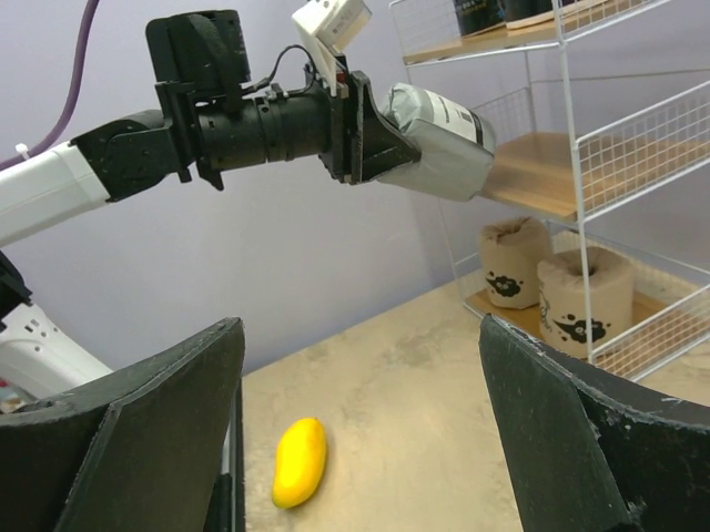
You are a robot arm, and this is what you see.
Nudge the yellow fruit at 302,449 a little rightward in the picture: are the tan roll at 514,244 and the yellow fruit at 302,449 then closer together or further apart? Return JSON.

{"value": "closer together"}

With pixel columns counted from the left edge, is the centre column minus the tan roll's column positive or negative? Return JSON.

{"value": "negative"}

